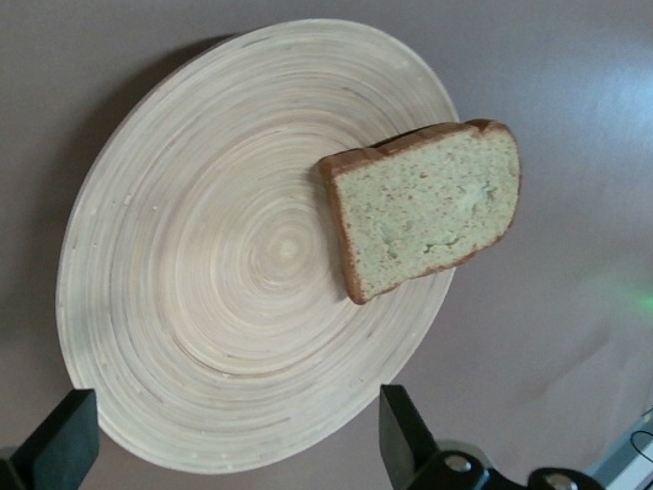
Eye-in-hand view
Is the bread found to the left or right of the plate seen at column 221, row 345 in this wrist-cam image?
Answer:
Right.
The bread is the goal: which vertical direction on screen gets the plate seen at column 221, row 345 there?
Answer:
Up.
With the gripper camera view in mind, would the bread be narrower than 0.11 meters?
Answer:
No.
